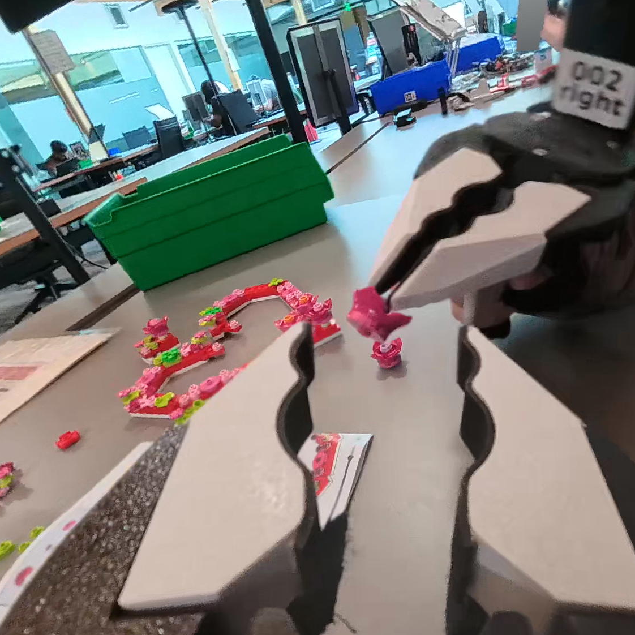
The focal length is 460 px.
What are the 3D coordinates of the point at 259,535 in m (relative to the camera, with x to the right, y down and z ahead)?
(-0.009, 0.034, 0.069)

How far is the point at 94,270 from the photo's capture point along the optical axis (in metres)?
4.280

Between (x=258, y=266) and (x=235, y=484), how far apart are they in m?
0.510

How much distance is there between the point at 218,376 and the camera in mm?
371

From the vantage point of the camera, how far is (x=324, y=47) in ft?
6.077

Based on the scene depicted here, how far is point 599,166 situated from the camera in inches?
7.65

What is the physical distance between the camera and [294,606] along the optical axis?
0.173 m

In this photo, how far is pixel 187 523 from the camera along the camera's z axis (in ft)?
0.239

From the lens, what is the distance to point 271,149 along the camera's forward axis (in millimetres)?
790

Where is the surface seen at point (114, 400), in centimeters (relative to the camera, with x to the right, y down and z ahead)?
(-16.2, 7.2, 39.5)

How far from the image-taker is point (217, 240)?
0.634m

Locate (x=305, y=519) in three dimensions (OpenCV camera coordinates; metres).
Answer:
(-0.002, 0.033, 0.071)

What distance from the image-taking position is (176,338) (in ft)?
1.457
